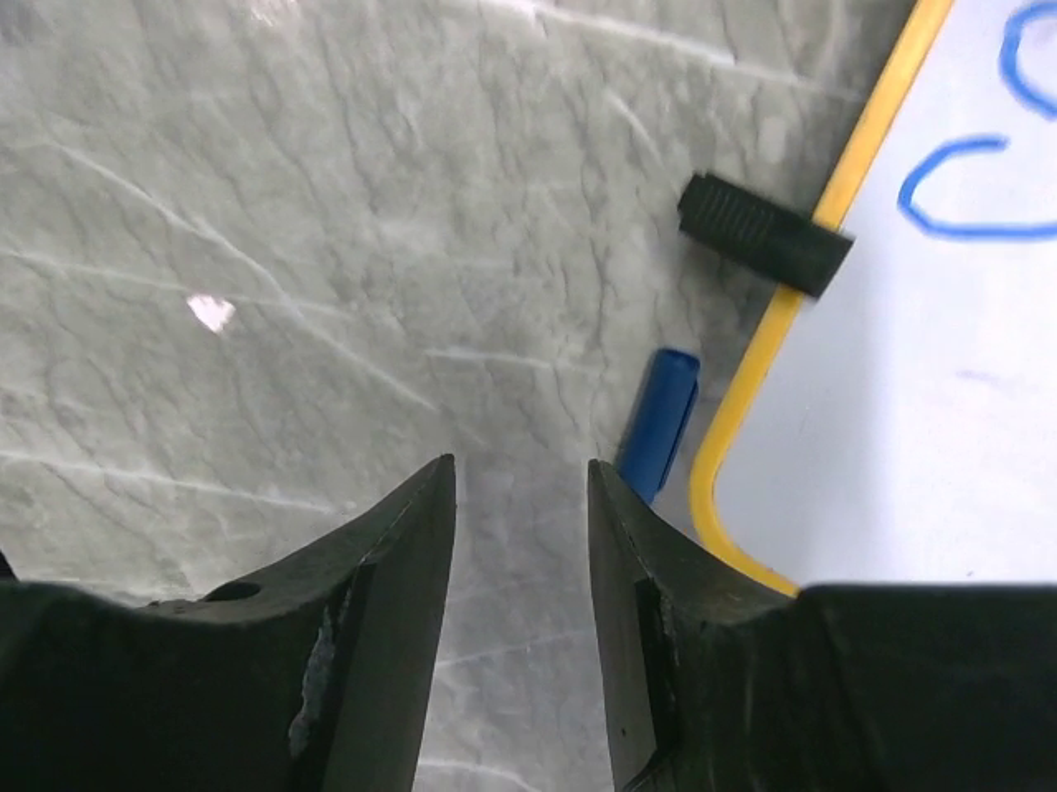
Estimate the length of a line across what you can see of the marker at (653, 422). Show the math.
Real size ≈ 1.3 cm
Edges: (633, 415), (681, 433)
Size in the image = √((681 − 633)² + (433 − 415)²) = 51 px
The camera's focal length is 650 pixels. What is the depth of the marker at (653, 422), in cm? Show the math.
Distance = focal length × real size ÷ size in the image = 650 × 1.3 ÷ 51 = 16.6 cm
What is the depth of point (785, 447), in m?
0.136
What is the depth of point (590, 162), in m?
0.144
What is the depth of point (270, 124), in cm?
13.5
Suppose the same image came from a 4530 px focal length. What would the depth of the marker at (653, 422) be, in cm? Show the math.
Distance = focal length × real size ÷ size in the image = 4530 × 1.3 ÷ 51 = 115.5 cm
